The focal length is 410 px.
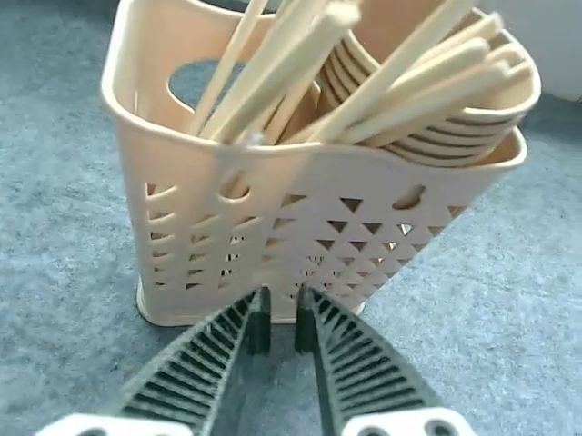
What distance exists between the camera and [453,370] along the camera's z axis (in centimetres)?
26.0

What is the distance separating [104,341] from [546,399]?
0.272 metres

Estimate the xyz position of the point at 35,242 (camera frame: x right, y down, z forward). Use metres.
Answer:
(-0.159, 0.014, 0.243)

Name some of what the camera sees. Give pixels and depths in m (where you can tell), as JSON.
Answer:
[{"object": "chopsticks", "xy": [300, 54]}, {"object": "basket", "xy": [300, 219], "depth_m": 0.162}]

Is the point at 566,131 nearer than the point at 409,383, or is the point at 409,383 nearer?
the point at 409,383

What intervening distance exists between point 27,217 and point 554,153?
456mm

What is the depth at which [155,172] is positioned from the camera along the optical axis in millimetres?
129

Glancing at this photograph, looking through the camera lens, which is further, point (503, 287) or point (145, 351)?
point (503, 287)

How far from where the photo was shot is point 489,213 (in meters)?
0.345

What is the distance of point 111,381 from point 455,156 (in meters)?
0.197

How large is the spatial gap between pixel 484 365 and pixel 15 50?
42.0 cm

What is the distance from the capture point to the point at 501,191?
14.37 inches

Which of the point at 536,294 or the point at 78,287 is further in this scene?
the point at 536,294

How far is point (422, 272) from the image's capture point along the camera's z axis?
0.972 ft

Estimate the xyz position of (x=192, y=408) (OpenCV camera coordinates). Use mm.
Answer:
(-22, 38, 82)

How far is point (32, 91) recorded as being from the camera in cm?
30.6

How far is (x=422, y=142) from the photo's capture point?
0.133 meters

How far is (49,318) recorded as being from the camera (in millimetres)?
222
